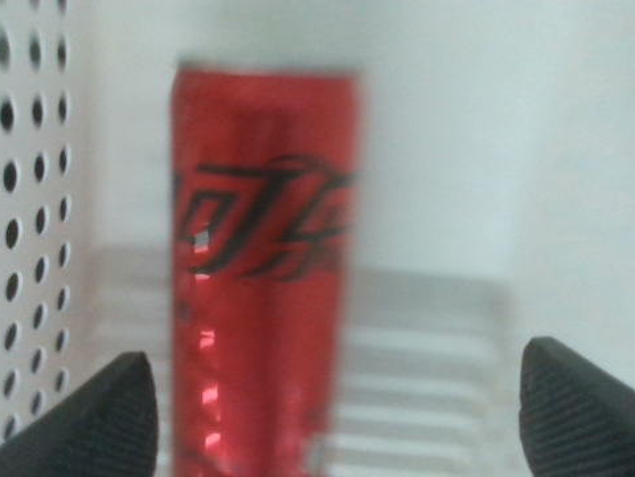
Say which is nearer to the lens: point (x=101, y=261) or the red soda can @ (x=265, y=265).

It's the red soda can @ (x=265, y=265).

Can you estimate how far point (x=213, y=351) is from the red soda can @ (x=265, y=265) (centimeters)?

That's roughly 3.3 cm.

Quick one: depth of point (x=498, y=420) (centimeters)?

The camera is 24.0 cm from point (x=498, y=420).

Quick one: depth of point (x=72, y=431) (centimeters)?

Its depth is about 8.7 cm.

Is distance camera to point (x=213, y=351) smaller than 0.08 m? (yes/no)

no

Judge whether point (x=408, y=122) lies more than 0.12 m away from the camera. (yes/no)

yes

